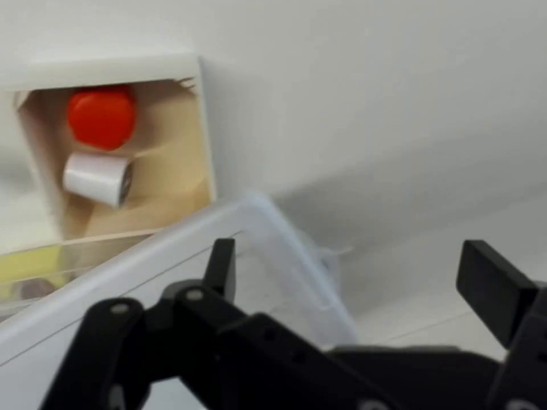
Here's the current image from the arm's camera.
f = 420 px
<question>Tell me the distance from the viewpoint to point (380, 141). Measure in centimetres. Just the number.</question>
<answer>41.2</answer>
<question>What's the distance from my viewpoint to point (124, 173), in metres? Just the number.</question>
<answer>0.339</answer>
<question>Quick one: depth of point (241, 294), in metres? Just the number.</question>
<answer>0.324</answer>
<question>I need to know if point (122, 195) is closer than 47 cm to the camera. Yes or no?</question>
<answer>Yes</answer>
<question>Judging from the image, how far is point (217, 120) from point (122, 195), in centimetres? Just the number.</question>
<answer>10.5</answer>
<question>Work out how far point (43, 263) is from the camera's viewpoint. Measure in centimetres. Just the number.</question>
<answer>37.8</answer>
